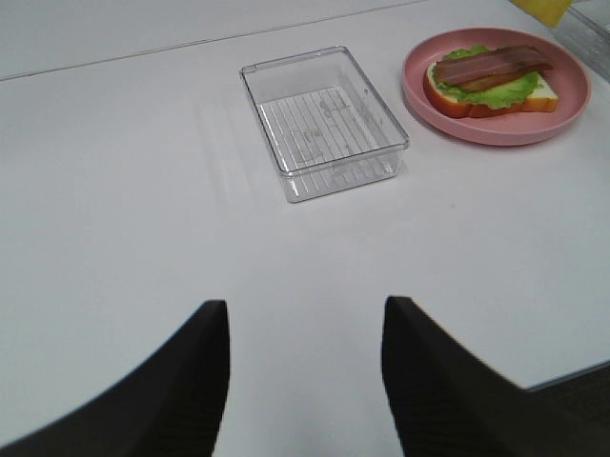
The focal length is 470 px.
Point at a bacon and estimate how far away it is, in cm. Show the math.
Pixel: (490, 69)
Endpoints: (437, 80), (545, 58)
Apparent span = sqrt((545 - 437)**2 + (80 - 58)**2) = 110 px
Actual span ~ 13.0 cm
Distance from the camera = focal length * actual span / apparent span = 470 * 13.0 / 110 = 55.5 cm
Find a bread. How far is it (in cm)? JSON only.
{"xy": [543, 100], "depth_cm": 53.1}
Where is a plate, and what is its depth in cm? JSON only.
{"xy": [513, 129], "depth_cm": 52.6}
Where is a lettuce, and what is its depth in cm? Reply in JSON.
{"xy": [498, 97], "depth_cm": 53.1}
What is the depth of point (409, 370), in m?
0.098
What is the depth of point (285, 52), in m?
0.660
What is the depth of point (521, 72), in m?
0.546
